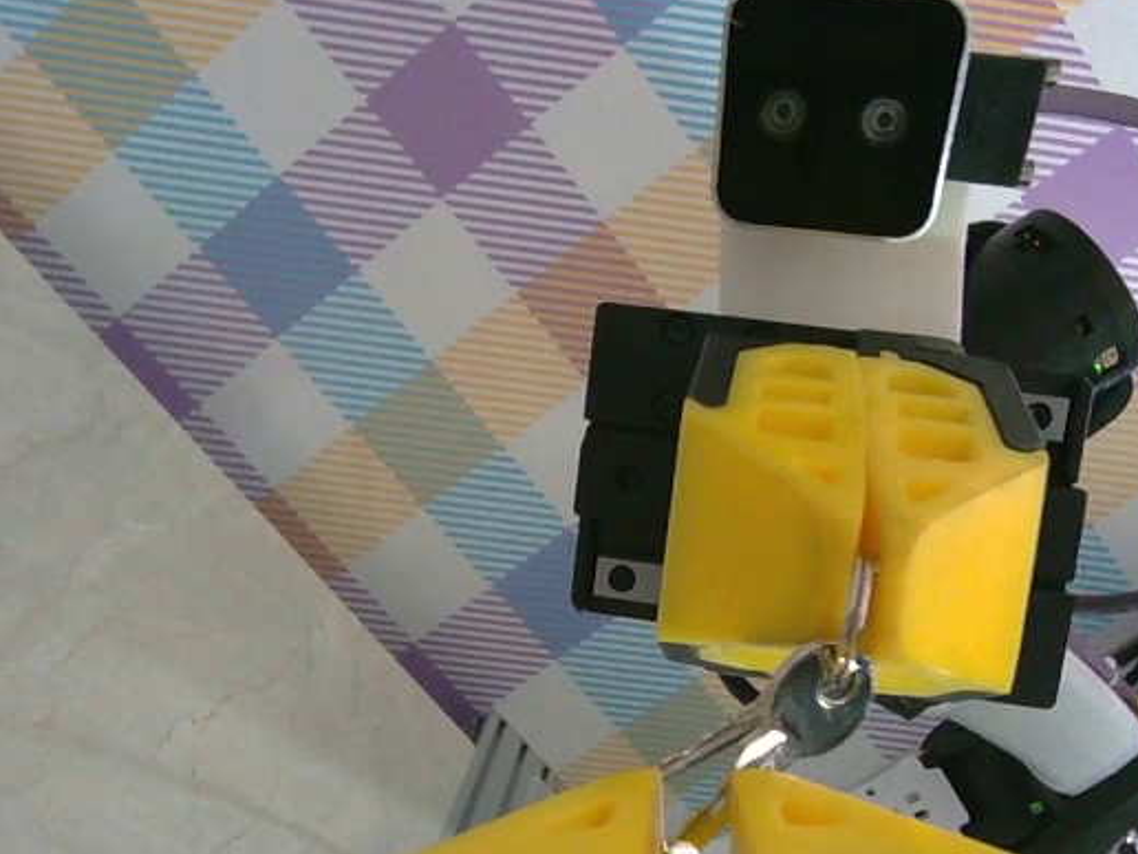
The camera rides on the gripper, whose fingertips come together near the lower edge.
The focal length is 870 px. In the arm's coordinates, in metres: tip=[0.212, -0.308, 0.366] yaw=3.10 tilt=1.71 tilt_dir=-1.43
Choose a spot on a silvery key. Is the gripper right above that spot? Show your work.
Silvery key: pixel (810, 711)
Going straight down, the gripper lands at: (698, 814)
Gap right in the picture ≈ -0.001 m
Gap up in the picture ≈ 0.003 m
Picture right, in the arm's axes = (cos(yaw), sin(yaw)) = (cos(3.10), sin(3.10)) = (-0.999, 0.042)
Picture up, in the arm's axes = (-sin(yaw), cos(yaw)) = (-0.042, -0.999)
Move = gap right × picture right + gap up × picture up = -0.001 × (-0.999, 0.042) + 0.003 × (-0.042, -0.999) = (0.001, -0.003) m
Goal = tip + move = (0.212, -0.308) + (0.001, -0.003) = (0.213, -0.311) m
Distance to move = √(0.001² + (-0.003)²) = 0.003 m
Lined up (within 0.02 m)? 0.003 < 0.02, so yes
